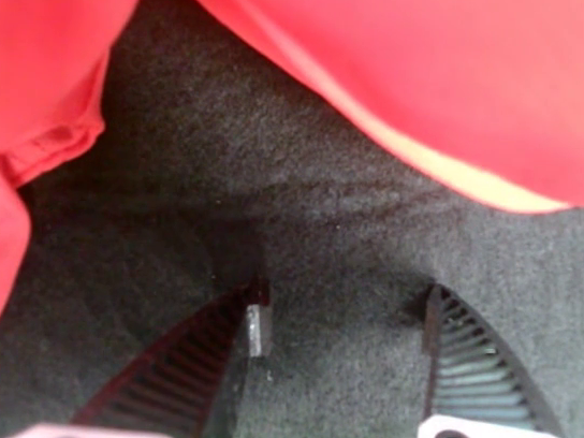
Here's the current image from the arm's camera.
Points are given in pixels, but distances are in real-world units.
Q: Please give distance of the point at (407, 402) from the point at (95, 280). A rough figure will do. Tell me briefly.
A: approx 10cm
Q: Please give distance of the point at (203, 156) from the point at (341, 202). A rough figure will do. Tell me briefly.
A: approx 4cm
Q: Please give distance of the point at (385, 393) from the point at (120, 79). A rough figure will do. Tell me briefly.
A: approx 12cm
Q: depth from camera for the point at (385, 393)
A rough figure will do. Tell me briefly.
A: Somewhere near 13cm.
